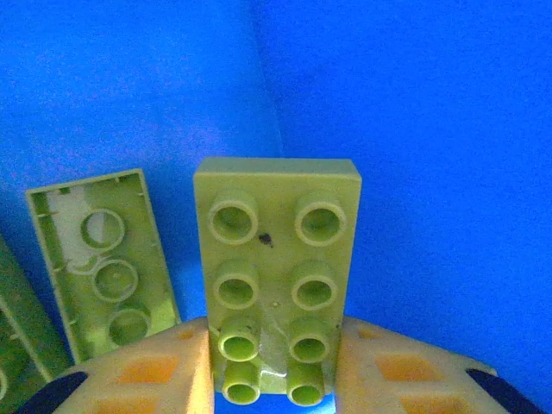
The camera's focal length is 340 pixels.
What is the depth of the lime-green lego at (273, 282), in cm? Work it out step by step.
Physical span ~ 3.2 cm
Edges: (204, 282), (347, 282)
Span in the image = 347 - 204 = 143 px
Distance from the camera = focal length * physical span / span in the image = 340 * 3.2 / 143 = 7.6 cm
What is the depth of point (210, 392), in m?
0.078
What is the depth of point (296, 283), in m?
0.072
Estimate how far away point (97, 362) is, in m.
0.066
